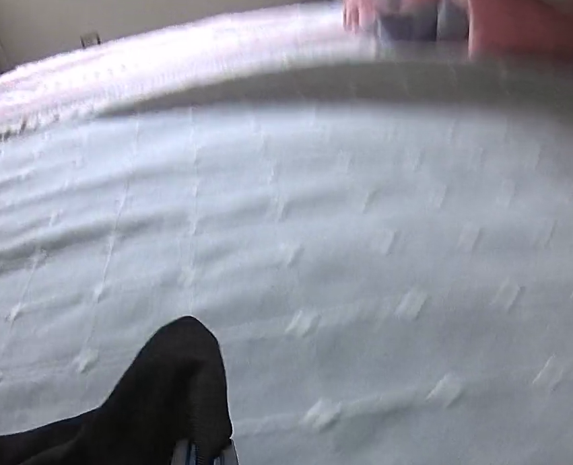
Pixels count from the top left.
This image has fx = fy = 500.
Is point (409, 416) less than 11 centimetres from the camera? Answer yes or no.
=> No.
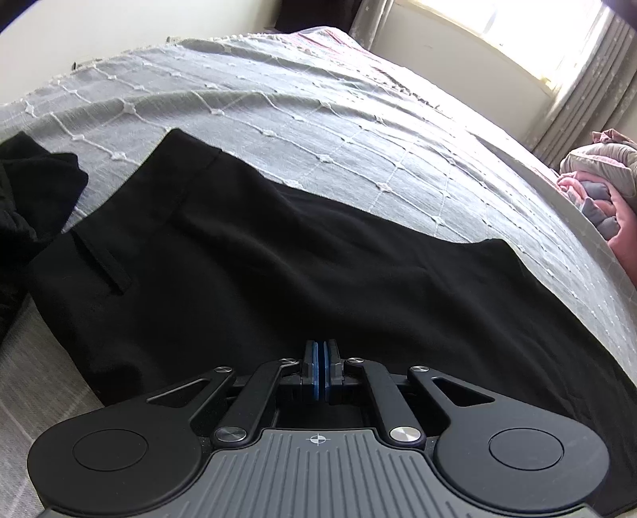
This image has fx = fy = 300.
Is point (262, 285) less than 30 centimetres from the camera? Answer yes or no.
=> Yes.
